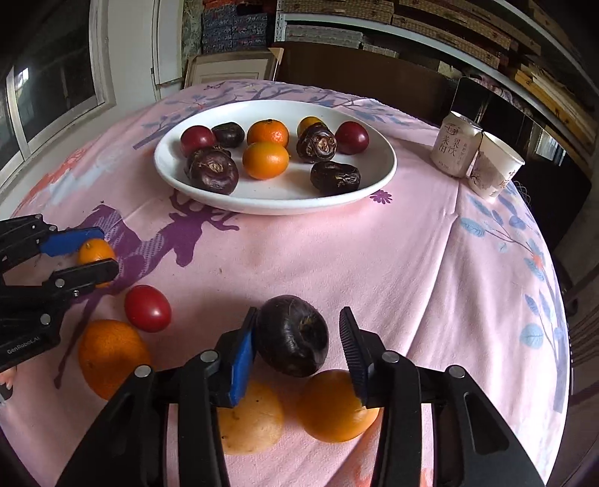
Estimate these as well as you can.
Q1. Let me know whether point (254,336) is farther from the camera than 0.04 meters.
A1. yes

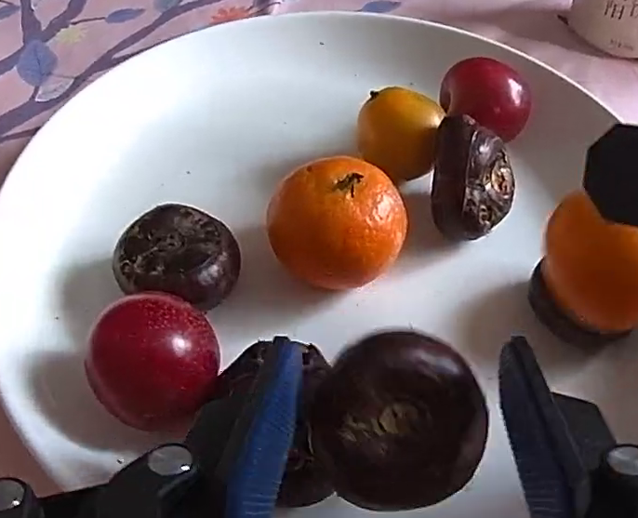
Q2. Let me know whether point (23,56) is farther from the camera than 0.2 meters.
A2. yes

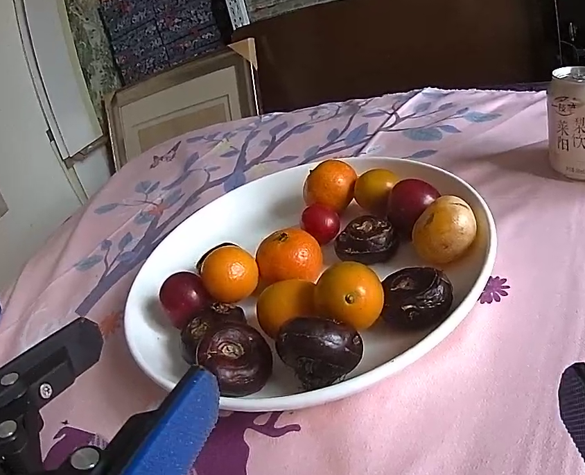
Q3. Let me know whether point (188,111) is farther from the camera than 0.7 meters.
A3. yes

